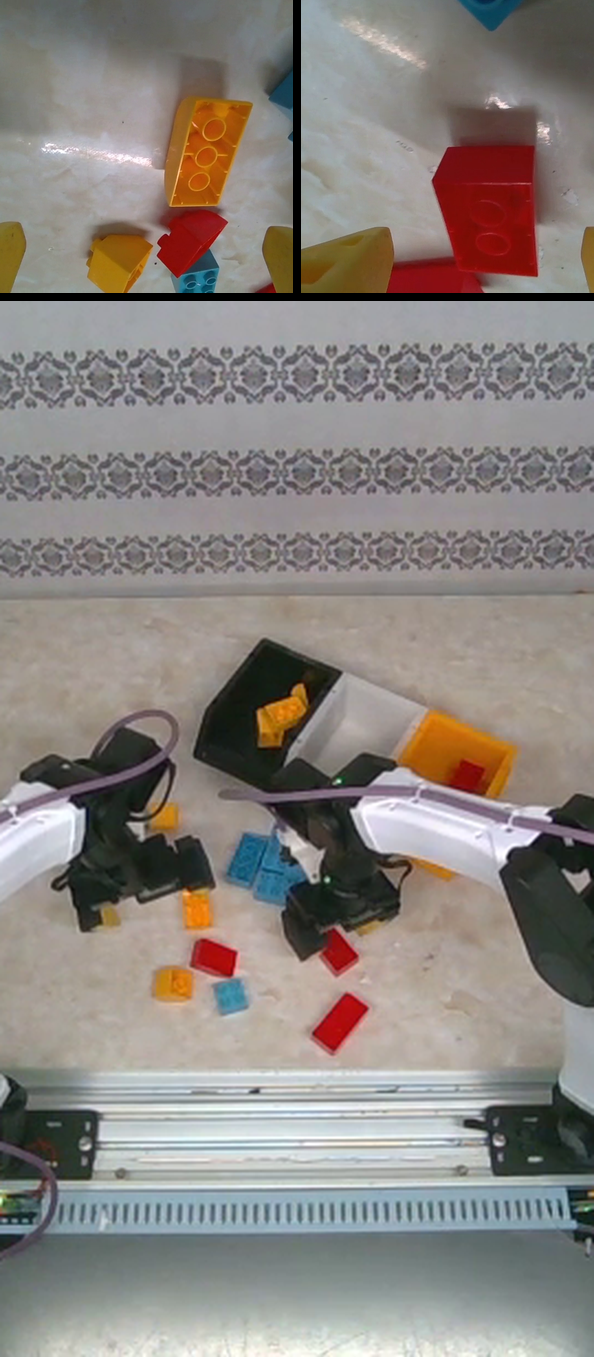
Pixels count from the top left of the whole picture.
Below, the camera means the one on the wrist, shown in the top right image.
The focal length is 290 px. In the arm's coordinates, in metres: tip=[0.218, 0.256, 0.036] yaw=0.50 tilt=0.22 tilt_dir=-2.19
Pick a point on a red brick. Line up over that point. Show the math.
Red brick: at (488, 211)
Where the gripper would land: (491, 224)
Gap right in the picture: about -0.001 m
Gap up in the picture: about 0.006 m
Picture right, in the arm's axes = (cos(yaw), sin(yaw)) = (cos(0.50), sin(0.50)) = (0.878, 0.479)
Picture up, in the arm's axes = (-sin(yaw), cos(yaw)) = (-0.479, 0.878)
Move = gap right * picture right + gap up * picture up = -0.001 * (0.878, 0.479) + 0.006 * (-0.479, 0.878) = (-0.004, 0.005) m
Goal = tip + move = (0.218, 0.256) + (-0.004, 0.005) = (0.214, 0.261) m
Distance to move = sqrt((-0.004)^2 + 0.005^2) = 0.006 m
Already lined up (within 0.02 m)? 0.006 < 0.02, so yes
